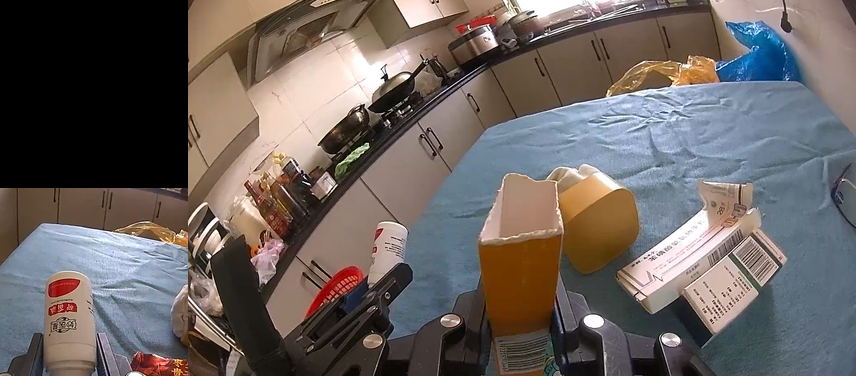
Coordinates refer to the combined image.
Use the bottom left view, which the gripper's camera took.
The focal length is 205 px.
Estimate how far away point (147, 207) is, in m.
1.360
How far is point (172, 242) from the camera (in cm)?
80.9
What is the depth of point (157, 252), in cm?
41.9
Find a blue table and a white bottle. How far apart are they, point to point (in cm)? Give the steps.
Blue table: at (38, 264), depth ≈ 32.6 cm
White bottle: at (68, 317), depth ≈ 10.8 cm
Difference across the image ≈ 7.2 cm
Depth difference = 32.6 - 10.8 = 21.8 cm
Distance = √(difference across the image² + depth difference²) = √(7.2² + 21.8²) = 23.0 cm
